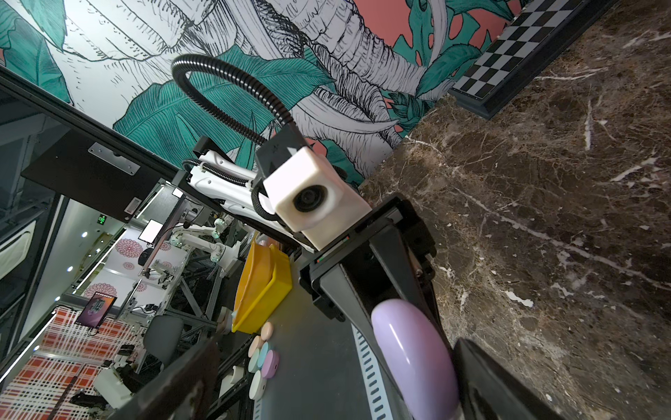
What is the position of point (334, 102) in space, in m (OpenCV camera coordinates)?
(0.006, -0.289, 0.629)

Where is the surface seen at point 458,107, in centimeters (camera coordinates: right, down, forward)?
(29.2, -23.9, 54.6)

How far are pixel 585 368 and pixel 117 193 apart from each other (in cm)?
102.8

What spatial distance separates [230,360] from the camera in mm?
799

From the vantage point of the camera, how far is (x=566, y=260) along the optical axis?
27.9 cm

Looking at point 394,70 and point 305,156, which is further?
point 394,70

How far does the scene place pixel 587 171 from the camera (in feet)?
0.999

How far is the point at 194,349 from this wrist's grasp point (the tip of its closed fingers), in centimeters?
5.1

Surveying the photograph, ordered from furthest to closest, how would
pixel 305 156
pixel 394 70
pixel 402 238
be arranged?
1. pixel 394 70
2. pixel 402 238
3. pixel 305 156

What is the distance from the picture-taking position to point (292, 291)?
73.1 centimetres

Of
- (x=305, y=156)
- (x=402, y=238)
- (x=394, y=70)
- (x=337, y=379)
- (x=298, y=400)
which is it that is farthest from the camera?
(x=394, y=70)

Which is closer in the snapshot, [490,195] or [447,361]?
[447,361]

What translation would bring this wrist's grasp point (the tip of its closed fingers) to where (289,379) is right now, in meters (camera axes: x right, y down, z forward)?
(-0.100, 0.304, 0.457)

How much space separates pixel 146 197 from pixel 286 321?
57.4cm

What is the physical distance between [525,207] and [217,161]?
1.593 feet

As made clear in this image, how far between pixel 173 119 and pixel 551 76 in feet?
2.638

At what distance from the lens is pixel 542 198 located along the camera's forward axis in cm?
32.9

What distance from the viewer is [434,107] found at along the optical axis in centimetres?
61.7

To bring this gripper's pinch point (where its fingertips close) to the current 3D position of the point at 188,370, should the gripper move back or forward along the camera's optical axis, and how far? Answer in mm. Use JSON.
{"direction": "back", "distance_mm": 18}

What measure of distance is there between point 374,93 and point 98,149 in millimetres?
781

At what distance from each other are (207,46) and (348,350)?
2.228 feet

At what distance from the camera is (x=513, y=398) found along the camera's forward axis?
6.2cm

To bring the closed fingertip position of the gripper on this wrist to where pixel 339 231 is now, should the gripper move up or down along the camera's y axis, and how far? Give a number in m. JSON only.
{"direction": "up", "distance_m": 0.040}

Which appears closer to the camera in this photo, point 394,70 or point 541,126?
point 541,126

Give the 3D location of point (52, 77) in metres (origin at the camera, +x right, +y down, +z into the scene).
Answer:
(-0.617, -0.290, 0.518)

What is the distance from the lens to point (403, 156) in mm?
616

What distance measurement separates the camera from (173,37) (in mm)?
508
